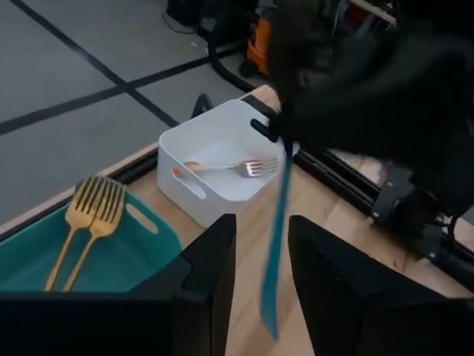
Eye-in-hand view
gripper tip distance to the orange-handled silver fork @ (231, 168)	42.9 centimetres
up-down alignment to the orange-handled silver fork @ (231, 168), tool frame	down by 11.6 centimetres
